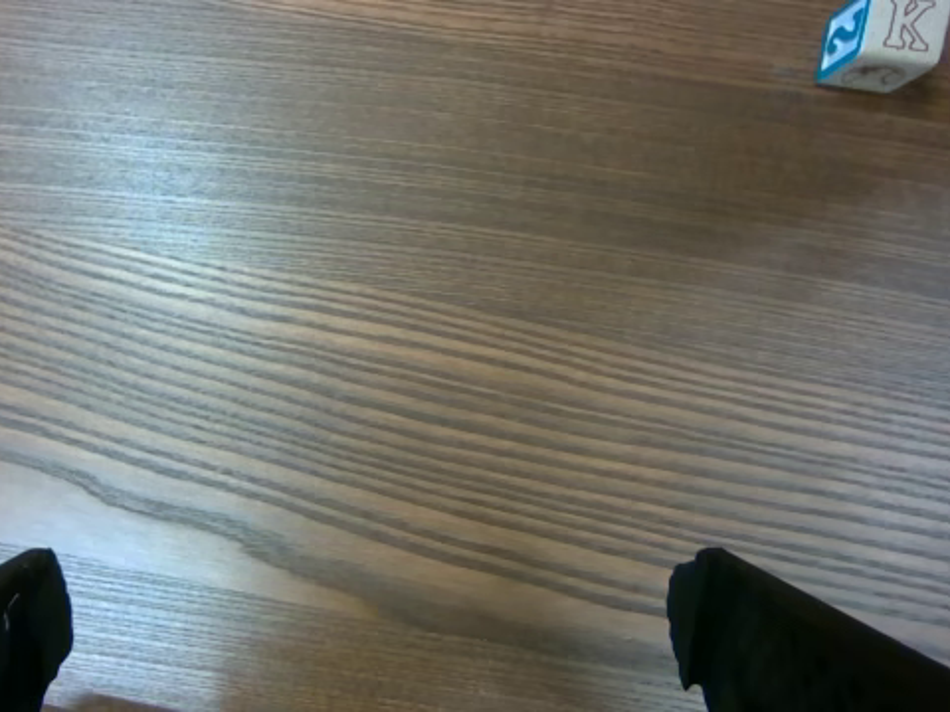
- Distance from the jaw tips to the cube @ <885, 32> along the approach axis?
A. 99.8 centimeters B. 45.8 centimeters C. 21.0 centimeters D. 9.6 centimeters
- C.
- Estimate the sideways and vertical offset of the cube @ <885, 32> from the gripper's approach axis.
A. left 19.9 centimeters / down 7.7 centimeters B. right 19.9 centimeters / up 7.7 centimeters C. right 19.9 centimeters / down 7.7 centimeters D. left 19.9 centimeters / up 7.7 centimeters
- B.
